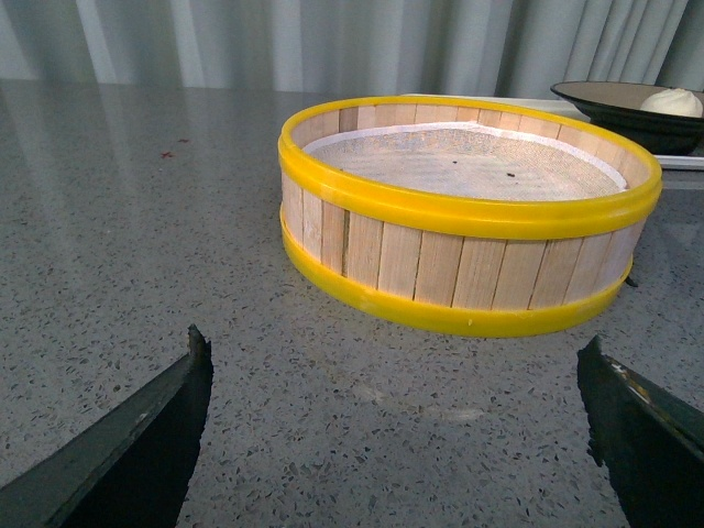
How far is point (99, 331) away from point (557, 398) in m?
0.20

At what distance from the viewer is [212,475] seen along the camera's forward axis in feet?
0.47

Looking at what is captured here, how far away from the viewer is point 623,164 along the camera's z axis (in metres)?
0.27

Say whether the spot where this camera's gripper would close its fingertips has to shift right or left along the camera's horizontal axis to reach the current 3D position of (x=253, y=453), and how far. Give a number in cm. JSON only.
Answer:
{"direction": "left", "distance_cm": 4.2}

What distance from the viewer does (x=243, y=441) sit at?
15.3cm

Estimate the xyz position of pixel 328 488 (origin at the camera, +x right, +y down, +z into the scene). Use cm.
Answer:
(-0.7, 7.0, 14.0)

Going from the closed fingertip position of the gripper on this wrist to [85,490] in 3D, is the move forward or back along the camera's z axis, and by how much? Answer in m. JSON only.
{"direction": "back", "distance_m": 0.042}

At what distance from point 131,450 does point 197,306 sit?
155mm

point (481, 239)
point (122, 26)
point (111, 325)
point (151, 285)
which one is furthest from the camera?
point (122, 26)

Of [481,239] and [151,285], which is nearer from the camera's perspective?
[481,239]

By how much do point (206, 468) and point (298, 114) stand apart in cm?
22.4

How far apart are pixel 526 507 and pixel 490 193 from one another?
202mm

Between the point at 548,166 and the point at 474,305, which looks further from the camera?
the point at 548,166

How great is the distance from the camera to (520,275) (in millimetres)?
190

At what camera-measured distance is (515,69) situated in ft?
2.33

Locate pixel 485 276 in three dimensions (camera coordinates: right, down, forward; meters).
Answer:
(0.058, 0.003, 0.189)

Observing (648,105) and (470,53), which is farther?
(470,53)

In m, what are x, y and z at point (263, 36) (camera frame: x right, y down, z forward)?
(-0.138, -0.366, 0.682)

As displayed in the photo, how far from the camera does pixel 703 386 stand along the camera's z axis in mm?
187

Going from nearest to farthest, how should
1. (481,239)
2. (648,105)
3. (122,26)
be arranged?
(481,239) → (648,105) → (122,26)

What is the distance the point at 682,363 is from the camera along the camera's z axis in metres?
0.20

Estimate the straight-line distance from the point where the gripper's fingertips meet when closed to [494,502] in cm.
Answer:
7.4

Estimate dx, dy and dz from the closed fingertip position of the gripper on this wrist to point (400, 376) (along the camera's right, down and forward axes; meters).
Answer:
(0.012, 0.023, 0.082)

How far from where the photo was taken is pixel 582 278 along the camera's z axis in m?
0.20

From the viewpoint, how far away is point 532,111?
0.34 metres

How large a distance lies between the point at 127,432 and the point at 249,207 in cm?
26.2
